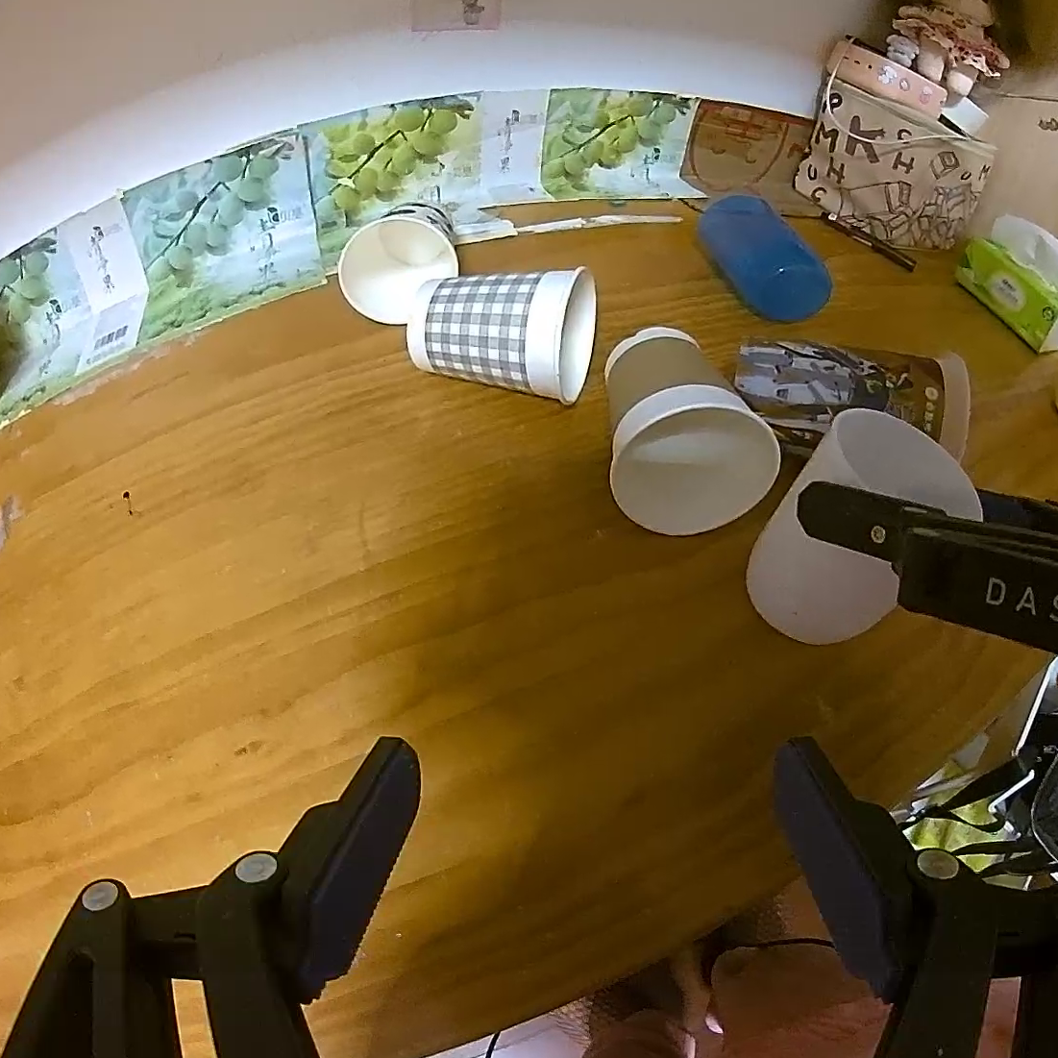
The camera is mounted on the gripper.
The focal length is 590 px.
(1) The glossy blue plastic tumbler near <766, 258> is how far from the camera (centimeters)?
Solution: 33.0 centimeters
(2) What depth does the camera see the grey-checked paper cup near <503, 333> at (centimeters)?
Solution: 24.9 centimeters
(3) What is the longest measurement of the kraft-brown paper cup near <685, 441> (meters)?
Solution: 0.092 meters
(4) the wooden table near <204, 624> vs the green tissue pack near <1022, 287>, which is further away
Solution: the green tissue pack
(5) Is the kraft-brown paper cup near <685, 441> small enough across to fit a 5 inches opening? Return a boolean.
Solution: true
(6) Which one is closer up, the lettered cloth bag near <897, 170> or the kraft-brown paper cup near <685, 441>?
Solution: the kraft-brown paper cup
